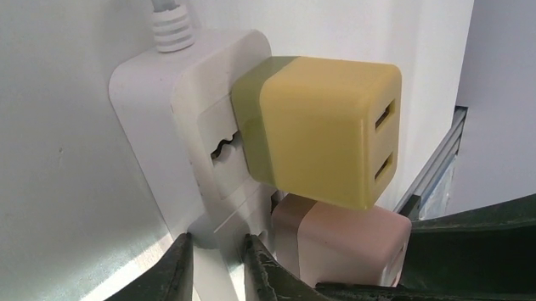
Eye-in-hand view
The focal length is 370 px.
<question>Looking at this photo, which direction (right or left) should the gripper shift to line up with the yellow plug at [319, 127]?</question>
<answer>right</answer>
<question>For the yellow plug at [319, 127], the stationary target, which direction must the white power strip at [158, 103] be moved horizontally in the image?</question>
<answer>right</answer>
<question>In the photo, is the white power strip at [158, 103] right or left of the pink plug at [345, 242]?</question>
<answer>left</answer>
